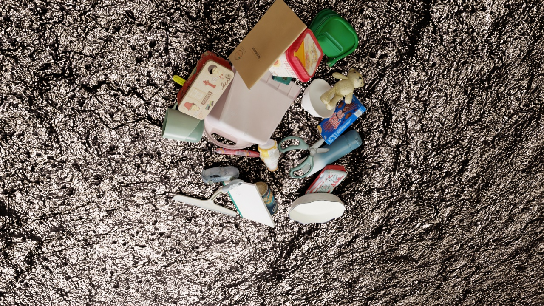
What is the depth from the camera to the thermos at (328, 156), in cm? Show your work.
Edge pixels: (300, 172), (360, 136)
Real span across the line of sight: about 23.3 cm
Span in pixels = sqrt((360 - 300)^2 + (172 - 136)^2) = 70 px
Focal length: about 390 px
Depth = focal length * real span / span in pixels = 390 * 23.3 / 70 = 129.8 cm
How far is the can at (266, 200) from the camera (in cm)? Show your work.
Edge pixels: (259, 181), (275, 213)
Real span across the line of sight: about 12.5 cm
Span in pixels = sqrt((275 - 259)^2 + (213 - 181)^2) = 36 px
Depth = focal length * real span / span in pixels = 390 * 12.5 / 36 = 135.4 cm
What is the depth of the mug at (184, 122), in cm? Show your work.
Edge pixels: (163, 120), (203, 127)
Real span across the line of sight: about 11.7 cm
Span in pixels = sqrt((203 - 163)^2 + (127 - 120)^2) = 41 px
Depth = focal length * real span / span in pixels = 390 * 11.7 / 41 = 111.3 cm
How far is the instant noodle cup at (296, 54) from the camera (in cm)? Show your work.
Edge pixels: (313, 33), (273, 76)
Real span across the line of sight: about 15.2 cm
Span in pixels = sqrt((313 - 273)^2 + (76 - 33)^2) = 59 px
Depth = focal length * real span / span in pixels = 390 * 15.2 / 59 = 100.5 cm
